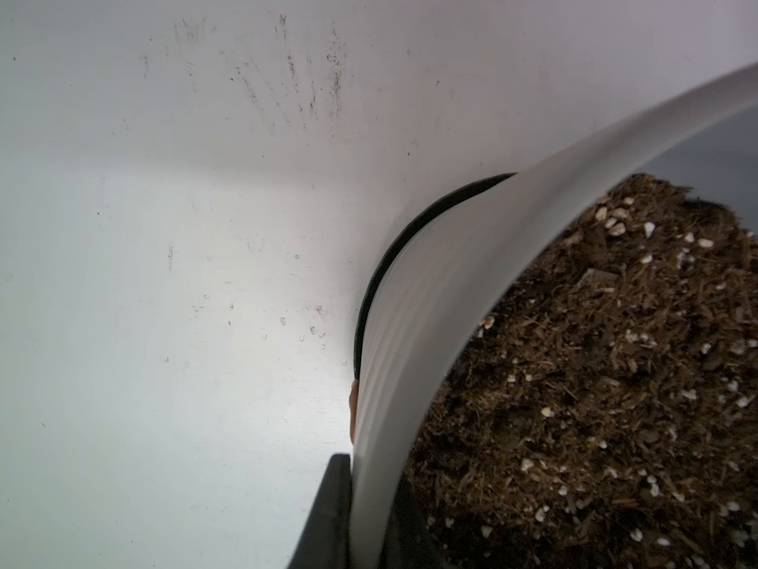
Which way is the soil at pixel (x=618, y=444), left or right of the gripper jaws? right
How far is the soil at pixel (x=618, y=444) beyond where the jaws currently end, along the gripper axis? 23 mm.
